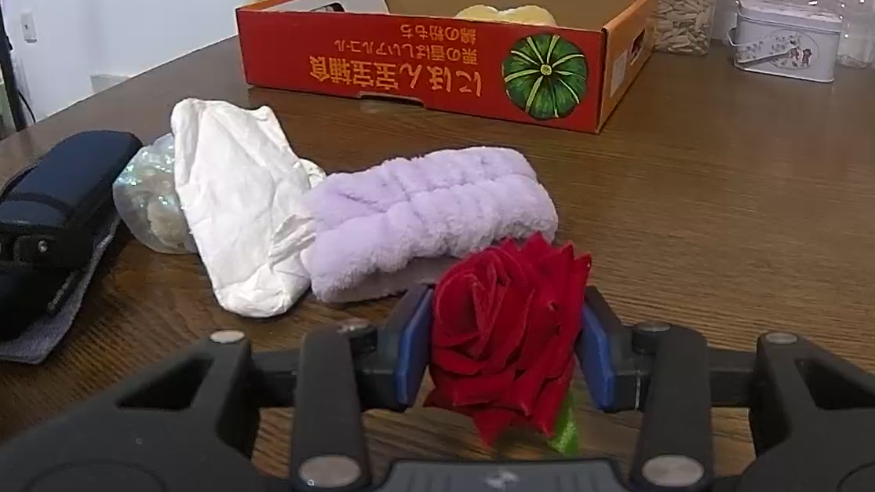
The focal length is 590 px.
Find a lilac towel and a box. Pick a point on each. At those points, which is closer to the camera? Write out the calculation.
Lilac towel: at (391, 214), depth ≈ 21.8 cm
Box: at (373, 34), depth ≈ 41.1 cm
Compare the depths: 21.8 < 41.1
Closer: lilac towel
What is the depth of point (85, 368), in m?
0.178
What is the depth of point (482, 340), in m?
0.118
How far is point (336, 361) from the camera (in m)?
0.083
